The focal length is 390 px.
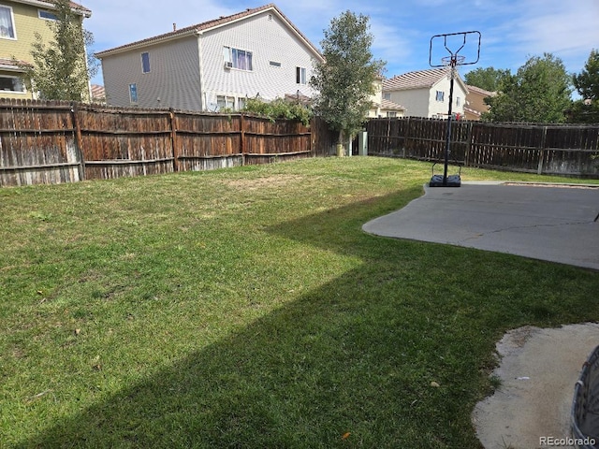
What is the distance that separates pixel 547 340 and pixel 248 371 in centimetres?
205

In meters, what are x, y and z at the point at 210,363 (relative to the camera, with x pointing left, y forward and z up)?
(0.58, 2.58, -0.91)

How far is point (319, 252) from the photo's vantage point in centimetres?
470

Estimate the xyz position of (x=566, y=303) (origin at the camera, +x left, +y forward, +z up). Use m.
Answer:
(-2.19, 3.23, -0.65)

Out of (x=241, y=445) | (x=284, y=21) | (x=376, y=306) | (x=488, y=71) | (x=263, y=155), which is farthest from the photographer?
(x=488, y=71)

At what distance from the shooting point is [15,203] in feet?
22.9

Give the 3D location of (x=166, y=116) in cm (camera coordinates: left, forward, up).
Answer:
(383, 1134, 310)

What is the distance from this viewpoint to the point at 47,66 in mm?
14500

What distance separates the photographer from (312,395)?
2262 mm

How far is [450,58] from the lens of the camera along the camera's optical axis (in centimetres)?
925

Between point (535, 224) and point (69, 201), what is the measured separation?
7.88 m

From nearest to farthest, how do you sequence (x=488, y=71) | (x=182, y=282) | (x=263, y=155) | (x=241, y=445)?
(x=241, y=445) → (x=182, y=282) → (x=263, y=155) → (x=488, y=71)

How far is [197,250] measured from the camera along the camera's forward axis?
4844 mm

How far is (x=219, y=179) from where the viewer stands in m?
10.8

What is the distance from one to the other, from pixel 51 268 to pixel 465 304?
4.14 meters

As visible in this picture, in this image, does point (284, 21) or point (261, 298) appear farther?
point (284, 21)

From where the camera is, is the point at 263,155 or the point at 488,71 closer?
the point at 263,155

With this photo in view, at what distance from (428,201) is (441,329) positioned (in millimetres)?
5141

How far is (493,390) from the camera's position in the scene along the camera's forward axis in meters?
2.24

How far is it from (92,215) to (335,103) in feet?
43.9

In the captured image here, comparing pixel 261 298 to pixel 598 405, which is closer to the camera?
pixel 598 405

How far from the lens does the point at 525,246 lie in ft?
15.2

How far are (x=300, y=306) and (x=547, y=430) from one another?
1.89 metres
